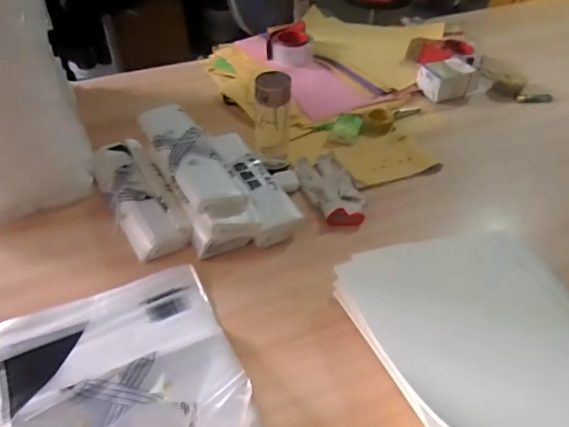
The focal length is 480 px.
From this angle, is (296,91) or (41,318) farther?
(296,91)

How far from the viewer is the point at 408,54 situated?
1.26m

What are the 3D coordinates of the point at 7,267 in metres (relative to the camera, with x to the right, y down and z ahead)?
(-0.480, 0.094, 0.822)

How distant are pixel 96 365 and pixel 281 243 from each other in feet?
1.11

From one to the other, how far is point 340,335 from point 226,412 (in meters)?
0.22

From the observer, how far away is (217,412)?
52.0 cm

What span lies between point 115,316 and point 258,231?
25.2 centimetres

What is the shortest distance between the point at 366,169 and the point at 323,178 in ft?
0.34

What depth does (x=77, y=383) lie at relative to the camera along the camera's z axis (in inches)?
23.37

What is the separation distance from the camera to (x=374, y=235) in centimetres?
81.7

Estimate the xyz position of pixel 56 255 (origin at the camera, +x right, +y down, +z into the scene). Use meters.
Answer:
(-0.402, 0.074, 0.841)

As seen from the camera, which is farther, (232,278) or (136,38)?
(136,38)

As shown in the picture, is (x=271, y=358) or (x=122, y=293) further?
(x=122, y=293)

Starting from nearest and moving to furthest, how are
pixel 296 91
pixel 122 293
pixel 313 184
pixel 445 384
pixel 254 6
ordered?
pixel 445 384 → pixel 122 293 → pixel 313 184 → pixel 296 91 → pixel 254 6

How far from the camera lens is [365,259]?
71.4cm

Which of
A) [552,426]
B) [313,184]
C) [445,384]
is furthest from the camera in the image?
[313,184]

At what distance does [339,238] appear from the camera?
0.81 m

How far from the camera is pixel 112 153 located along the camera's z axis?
0.93 metres

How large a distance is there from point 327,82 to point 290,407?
0.79m

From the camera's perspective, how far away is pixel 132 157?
3.080 feet

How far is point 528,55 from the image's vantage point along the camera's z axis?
4.983 feet

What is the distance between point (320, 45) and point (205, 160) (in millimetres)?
691

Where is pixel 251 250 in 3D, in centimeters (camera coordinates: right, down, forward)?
(-5.5, 6.1, 80.6)
